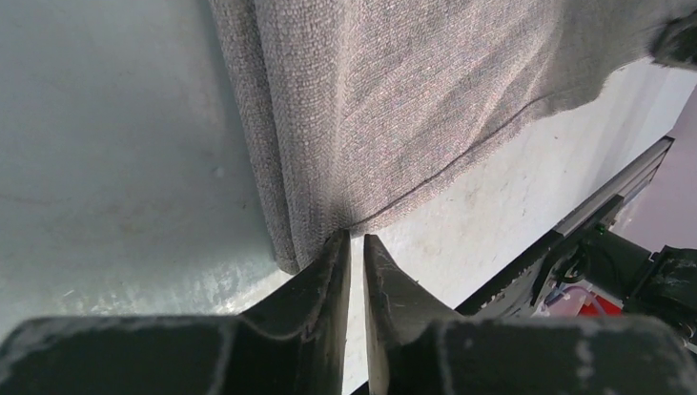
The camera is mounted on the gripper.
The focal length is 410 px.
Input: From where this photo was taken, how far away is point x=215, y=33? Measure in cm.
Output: About 9.1cm from the camera.
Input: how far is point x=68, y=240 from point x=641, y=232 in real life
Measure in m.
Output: That's roughly 0.855m.
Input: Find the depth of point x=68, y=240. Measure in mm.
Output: I'd estimate 91mm.
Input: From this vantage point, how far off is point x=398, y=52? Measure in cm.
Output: Close to 13.0cm.
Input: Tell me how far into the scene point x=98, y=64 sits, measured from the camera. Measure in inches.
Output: It's about 3.1in away.
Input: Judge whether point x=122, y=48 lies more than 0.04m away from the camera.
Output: Yes
